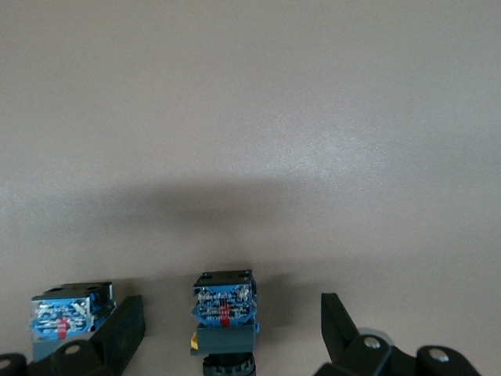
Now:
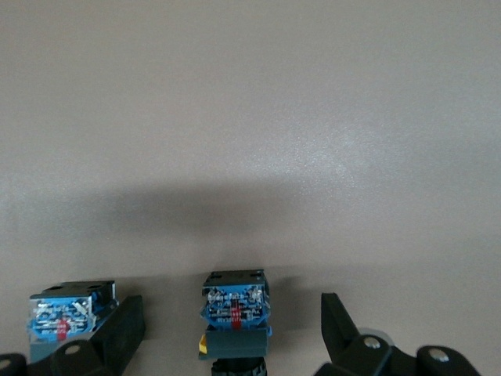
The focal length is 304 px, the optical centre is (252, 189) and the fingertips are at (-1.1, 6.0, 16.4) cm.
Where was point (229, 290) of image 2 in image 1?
[218, 290]
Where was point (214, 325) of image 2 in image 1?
[204, 323]
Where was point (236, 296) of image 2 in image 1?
[224, 296]
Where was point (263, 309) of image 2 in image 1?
[250, 308]
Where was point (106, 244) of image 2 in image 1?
[103, 247]
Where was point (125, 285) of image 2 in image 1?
[122, 286]
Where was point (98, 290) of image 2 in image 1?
[95, 291]
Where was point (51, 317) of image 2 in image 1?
[51, 317]
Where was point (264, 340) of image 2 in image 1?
[252, 336]
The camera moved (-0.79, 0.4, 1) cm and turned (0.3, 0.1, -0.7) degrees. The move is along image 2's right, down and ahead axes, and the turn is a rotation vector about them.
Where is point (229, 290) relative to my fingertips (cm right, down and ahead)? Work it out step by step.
Match in image 1: (218, 290)
Lens distortion: small
Without the rotation = (218, 290) rotated by (-0.3, -0.1, 0.7) degrees = (216, 291)
Disparity in x = 216 − 229 = -13 px
Pixels from centre = 216 − 252 = -36 px
Depth = (focal length × move right − pixels from centre × move ahead) / disparity = (304 × (-0.79) − (-36) × 1) / (-13) = (-240.16 − (-36)) / (-13) = -204.16 / (-13) = 15.7 cm
Right of the camera = (x − centre x) × depth / focal length = (229 − 252) × 15.7 / 304 = -1.2 cm
Down from the camera = (y − centre y) × depth / focal length = (290 − 189) × 15.7 / 304 = 5.2 cm
Offset = (right, down, depth) − fingertips = (-1.2, 5.2, 15.7) − (-1.1, 6.0, 16.4) = (-0.1, -0.8, -0.7) cm
Would closing now pinch that exact spot? yes
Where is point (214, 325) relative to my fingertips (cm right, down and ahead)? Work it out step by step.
Match in image 1: (204, 323)
Lens distortion: small
Without the rotation = (204, 323) rotated by (-0.3, -0.1, 0.7) degrees = (202, 324)
Disparity in x = 202 − 214 = -12 px
Pixels from centre = 202 − 252 = -50 px
Depth = (focal length × move right − pixels from centre × move ahead) / disparity = (304 × (-0.79) − (-50) × 1) / (-12) = (-240.16 − (-50)) / (-12) = -190.16 / (-12) = 15.8 cm
Right of the camera = (x − centre x) × depth / focal length = (214 − 252) × 15.8 / 304 = -2.0 cm
Down from the camera = (y − centre y) × depth / focal length = (325 − 189) × 15.8 / 304 = 7.1 cm
Offset = (right, down, depth) − fingertips = (-2.0, 7.1, 15.8) − (-1.1, 6.0, 16.4) = (-0.9, 1.1, -0.6) cm
Would closing now pinch that exact spot? maybe
